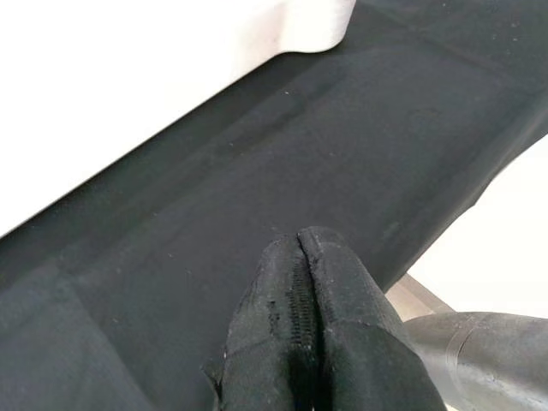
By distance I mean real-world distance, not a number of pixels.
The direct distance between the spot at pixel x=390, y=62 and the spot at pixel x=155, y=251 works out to 0.224 m.
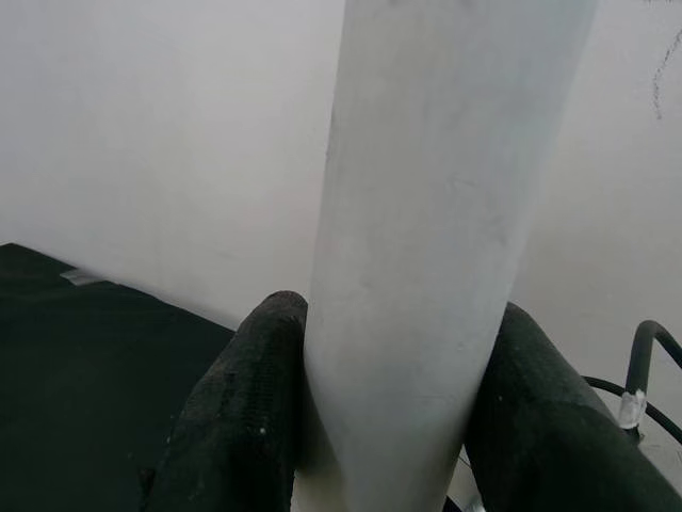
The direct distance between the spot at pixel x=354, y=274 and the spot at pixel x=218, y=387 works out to 0.026 m.
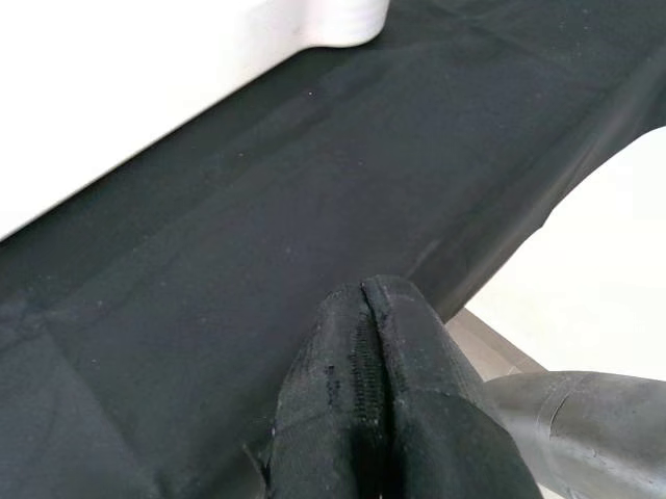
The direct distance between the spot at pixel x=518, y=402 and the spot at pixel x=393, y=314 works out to 0.335 m.
